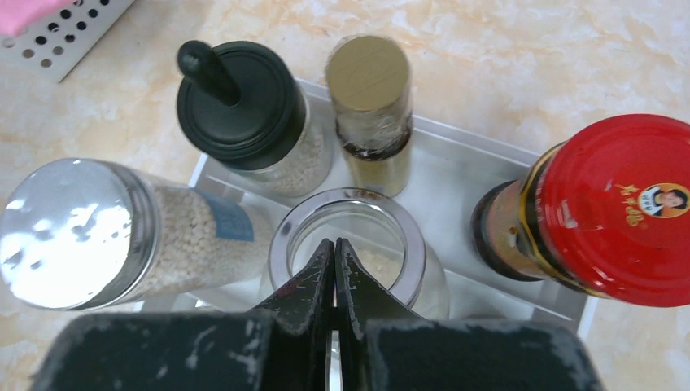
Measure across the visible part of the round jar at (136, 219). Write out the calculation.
Actual size ~ 5.2 cm
Opposite edges: (136, 171), (136, 300)
Size in the image = 300 - 171 = 129 px
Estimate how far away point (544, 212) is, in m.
0.124
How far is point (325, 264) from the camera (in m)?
0.111
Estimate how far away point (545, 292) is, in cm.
24.3
